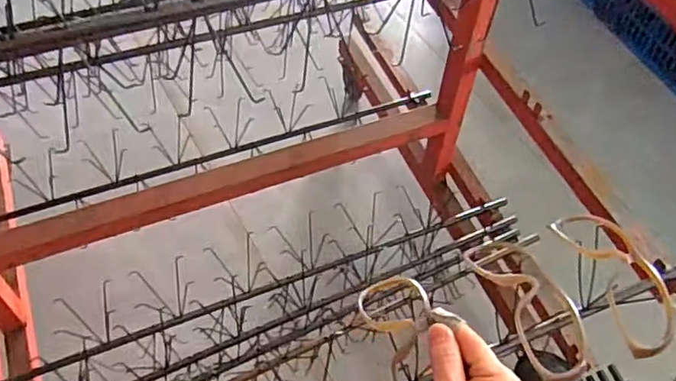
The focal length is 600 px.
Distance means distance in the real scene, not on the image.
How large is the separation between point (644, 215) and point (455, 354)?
944mm

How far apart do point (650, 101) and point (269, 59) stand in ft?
2.933

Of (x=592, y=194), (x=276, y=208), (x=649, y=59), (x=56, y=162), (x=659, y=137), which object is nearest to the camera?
(x=592, y=194)

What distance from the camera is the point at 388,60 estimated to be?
1.133m

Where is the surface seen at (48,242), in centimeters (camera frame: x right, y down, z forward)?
(-36.5, 6.5, 76.3)

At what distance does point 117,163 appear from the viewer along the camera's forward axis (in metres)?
0.902

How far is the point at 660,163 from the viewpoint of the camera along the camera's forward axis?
1200 mm

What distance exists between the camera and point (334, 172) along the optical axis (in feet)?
3.791

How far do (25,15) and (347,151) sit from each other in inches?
17.98

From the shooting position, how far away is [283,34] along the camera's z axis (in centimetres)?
84.6

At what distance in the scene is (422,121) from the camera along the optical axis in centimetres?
89.2

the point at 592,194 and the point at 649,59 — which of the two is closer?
the point at 592,194

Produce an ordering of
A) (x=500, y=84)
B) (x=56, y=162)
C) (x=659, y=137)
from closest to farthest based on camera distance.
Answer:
(x=500, y=84), (x=56, y=162), (x=659, y=137)

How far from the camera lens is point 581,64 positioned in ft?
4.271

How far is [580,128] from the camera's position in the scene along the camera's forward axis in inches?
51.80

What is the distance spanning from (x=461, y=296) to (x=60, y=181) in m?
0.612

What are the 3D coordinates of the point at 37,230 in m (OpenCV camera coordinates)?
(-0.375, 0.050, 0.756)

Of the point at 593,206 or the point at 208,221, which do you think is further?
the point at 208,221

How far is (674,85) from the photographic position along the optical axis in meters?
1.368

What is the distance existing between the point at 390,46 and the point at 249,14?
39.3 cm

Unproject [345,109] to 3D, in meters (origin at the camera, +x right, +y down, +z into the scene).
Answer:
(0.017, -0.175, 1.288)

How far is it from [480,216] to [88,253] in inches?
24.48

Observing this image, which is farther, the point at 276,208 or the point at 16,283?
the point at 276,208
